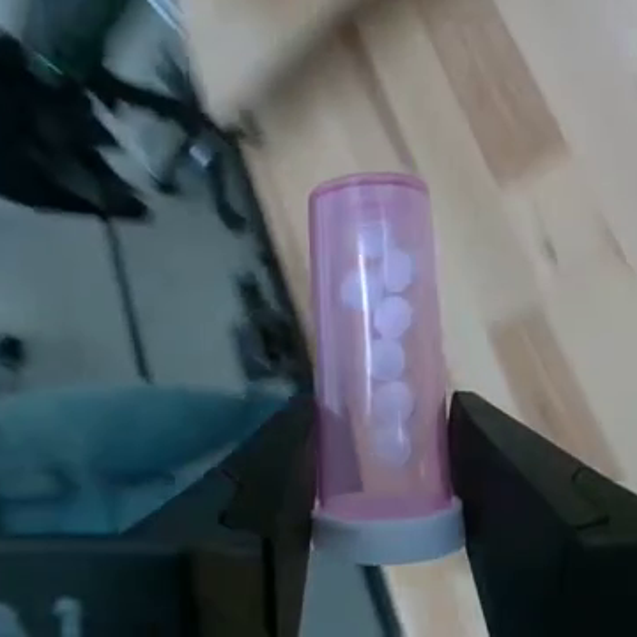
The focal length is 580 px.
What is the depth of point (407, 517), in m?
0.087
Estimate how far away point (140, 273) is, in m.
2.136
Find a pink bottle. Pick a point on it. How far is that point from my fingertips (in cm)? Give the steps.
Where the fingertips would meet: pixel (380, 420), depth ≈ 10.9 cm
Pink bottle: pixel (368, 354), depth ≈ 9.3 cm
Forward = object depth − fingertip depth = 9.3 − 10.9 = -1.6 cm
Right of the fingertips ≈ -0.3 cm
Down from the fingertips ≈ -1.3 cm
Distance = √(forward² + right² + down²) = √((-1.6)² + (-0.3)² + (-1.3)²) = 2.1 cm
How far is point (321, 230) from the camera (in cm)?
10.6
